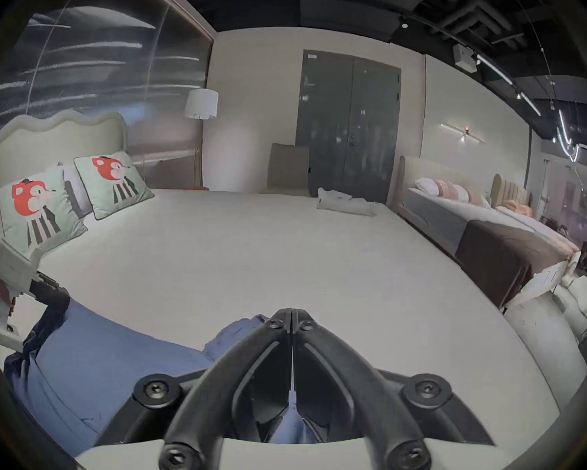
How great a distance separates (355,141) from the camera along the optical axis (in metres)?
2.389

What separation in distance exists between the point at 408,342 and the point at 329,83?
2.885m

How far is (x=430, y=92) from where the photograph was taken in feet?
6.263

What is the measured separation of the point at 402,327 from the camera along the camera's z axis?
0.294 m

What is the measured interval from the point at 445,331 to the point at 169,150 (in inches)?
99.91

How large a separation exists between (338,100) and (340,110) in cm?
13.7

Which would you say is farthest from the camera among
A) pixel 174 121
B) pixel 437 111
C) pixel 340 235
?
pixel 437 111

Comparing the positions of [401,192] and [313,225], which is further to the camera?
[401,192]

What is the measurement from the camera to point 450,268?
47.5cm

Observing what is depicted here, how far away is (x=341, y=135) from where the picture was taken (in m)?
2.364

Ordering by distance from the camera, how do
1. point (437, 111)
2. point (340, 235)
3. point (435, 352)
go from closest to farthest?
point (435, 352) → point (340, 235) → point (437, 111)

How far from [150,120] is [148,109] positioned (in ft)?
0.396

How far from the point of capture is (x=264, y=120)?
7.525ft

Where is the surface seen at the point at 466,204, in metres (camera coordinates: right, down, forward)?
(2.219, -0.362, 1.812)

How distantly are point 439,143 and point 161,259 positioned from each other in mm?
3508

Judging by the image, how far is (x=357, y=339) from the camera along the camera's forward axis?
0.906ft

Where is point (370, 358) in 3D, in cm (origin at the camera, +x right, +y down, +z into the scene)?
(11.5, 18.7, 24.0)

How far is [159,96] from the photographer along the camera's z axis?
1339 mm

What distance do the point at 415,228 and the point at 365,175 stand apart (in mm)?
1032

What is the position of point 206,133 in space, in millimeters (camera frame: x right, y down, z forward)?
(-1245, -1425, 2329)

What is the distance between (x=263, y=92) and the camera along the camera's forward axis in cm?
213.7

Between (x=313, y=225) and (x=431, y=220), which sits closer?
(x=313, y=225)
